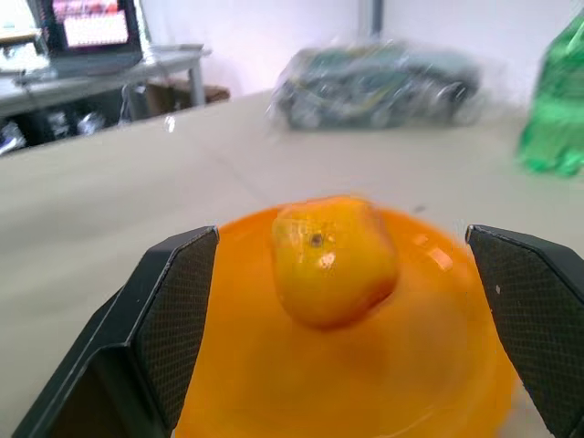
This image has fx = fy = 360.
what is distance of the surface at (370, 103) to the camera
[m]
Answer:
Roughly 0.452 meters from the viewpoint.
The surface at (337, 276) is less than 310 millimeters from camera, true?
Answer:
yep
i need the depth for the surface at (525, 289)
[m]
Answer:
Its depth is about 0.077 meters.
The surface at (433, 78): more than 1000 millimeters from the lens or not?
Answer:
nope
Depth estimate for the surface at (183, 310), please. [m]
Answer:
Approximately 0.075 meters.
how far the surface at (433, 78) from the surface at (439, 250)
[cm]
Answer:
Approximately 31.2 centimeters.
